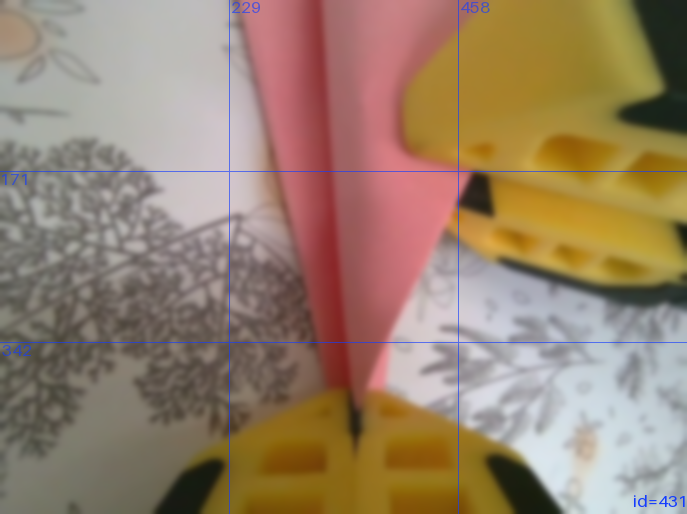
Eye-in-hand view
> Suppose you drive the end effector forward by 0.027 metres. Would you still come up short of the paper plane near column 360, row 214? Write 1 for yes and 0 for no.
0
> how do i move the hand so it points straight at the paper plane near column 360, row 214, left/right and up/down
0.001 metres to the right, 0.041 metres up
